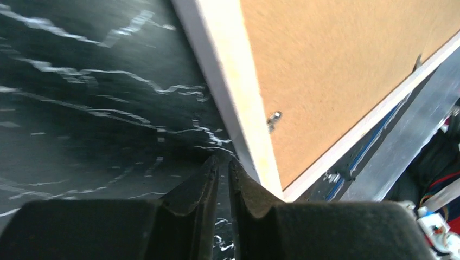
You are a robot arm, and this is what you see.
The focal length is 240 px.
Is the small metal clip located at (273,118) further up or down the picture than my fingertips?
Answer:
up
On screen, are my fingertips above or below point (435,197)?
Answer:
above
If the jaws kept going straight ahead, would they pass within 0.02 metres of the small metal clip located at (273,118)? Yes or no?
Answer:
no
